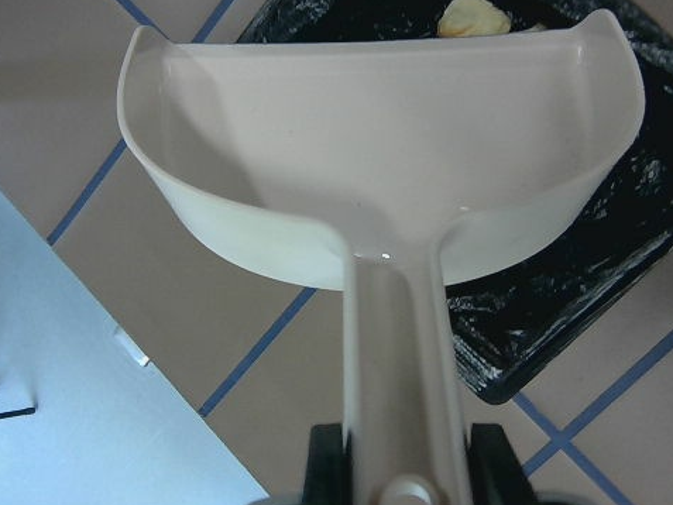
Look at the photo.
depth reading for the spot at (456,227) ... 18.3 cm
the spot at (517,443) camera range ... 54.4 cm
the spot at (668,361) z-depth ... 50.2 cm
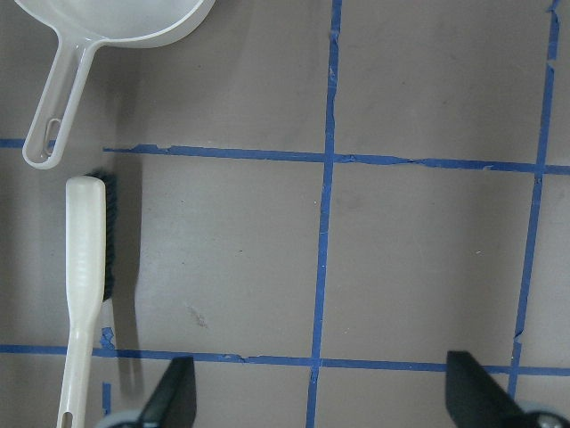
depth reading for the spot at (367,236) ... 47.3 cm
the spot at (203,163) camera range ... 46.0 cm
the spot at (63,239) z-depth ... 47.0 cm
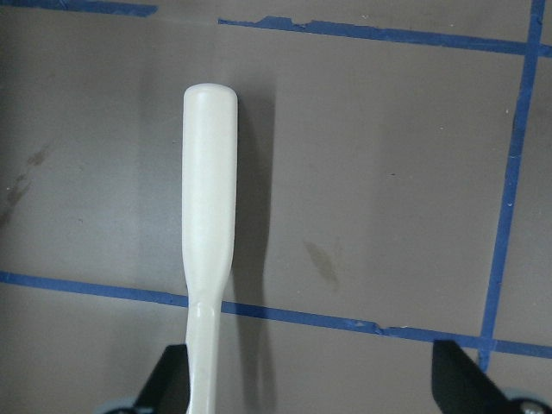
depth reading for the spot at (79,218) ... 34.8 cm
the spot at (324,147) camera range ... 33.0 cm
the spot at (165,45) z-depth ... 33.2 cm
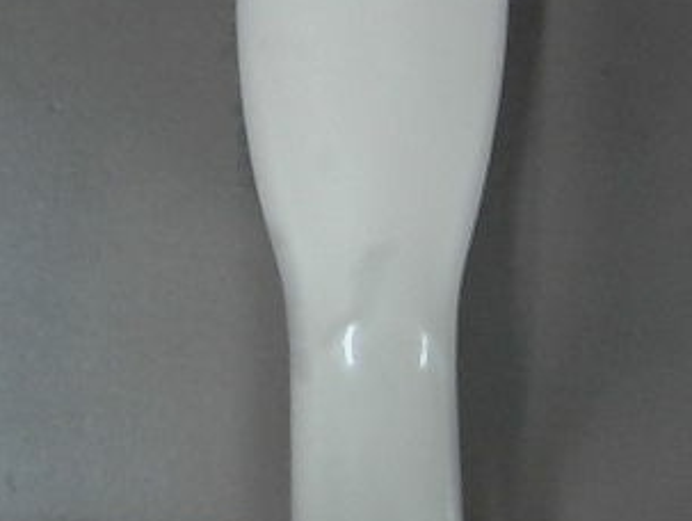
depth reading for the spot at (122,23) ... 19.5 cm
the spot at (49,220) camera range ... 19.7 cm
the spot at (67,154) z-depth ... 19.6 cm
